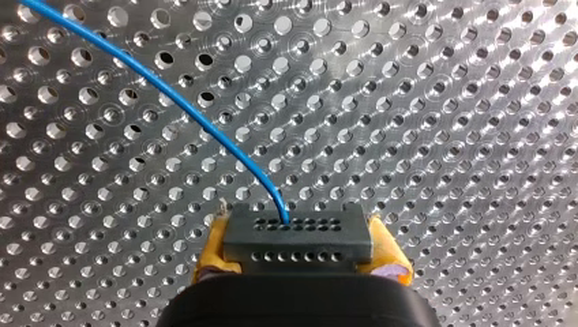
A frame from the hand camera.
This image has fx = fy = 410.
measured depth of the point at x=565, y=255:
31 centimeters
the point at x=364, y=56 depth:
22 centimeters
the point at x=203, y=153 observed depth:
24 centimeters
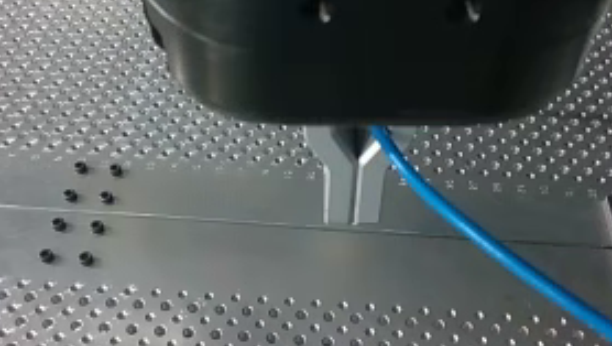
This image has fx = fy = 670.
measured depth of the point at x=5, y=206:
55 centimeters
the point at x=64, y=9 depth:
72 centimeters
the point at x=29, y=146 observed depth:
59 centimeters
